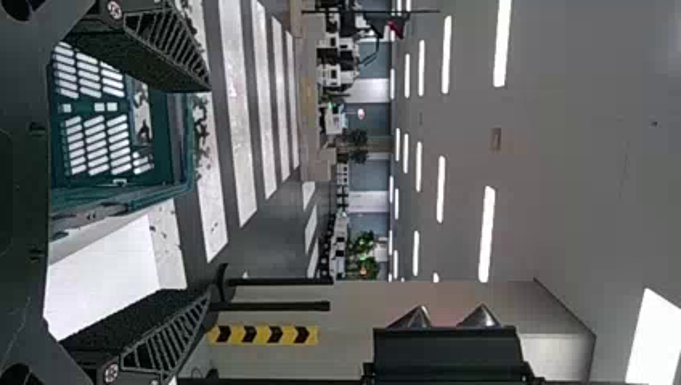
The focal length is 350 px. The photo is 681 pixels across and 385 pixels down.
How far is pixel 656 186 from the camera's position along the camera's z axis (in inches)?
72.67

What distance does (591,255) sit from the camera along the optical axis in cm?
235.8

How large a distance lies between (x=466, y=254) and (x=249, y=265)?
10.151 ft

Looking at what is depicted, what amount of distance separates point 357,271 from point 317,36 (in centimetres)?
670.2

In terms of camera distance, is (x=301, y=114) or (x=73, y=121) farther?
(x=301, y=114)

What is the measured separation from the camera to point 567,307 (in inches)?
103.54

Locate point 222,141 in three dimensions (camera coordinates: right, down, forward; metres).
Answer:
(-0.951, -0.394, 2.800)

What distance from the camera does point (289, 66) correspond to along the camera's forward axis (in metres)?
5.553

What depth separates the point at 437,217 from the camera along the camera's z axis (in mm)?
6611

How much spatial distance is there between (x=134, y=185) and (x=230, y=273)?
8.873ft

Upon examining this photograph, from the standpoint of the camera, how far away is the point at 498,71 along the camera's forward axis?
12.443ft

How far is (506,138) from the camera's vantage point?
365.5cm

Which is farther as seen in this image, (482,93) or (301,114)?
(301,114)

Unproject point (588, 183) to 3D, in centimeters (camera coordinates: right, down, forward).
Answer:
(170.9, -4.9, 238.1)

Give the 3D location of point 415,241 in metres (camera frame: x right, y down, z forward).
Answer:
(1.866, 1.272, 8.737)

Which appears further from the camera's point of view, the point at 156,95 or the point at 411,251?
the point at 411,251

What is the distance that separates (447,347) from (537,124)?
7.439ft

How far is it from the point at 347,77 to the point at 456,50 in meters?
4.116

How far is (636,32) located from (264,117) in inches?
129.60

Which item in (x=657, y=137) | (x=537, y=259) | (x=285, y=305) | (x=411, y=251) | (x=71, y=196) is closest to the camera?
(x=71, y=196)

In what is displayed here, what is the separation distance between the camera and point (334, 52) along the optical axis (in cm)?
844.8

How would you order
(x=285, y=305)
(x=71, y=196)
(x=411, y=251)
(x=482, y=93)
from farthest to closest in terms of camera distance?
(x=411, y=251), (x=482, y=93), (x=285, y=305), (x=71, y=196)

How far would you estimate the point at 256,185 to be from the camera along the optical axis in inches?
146.32
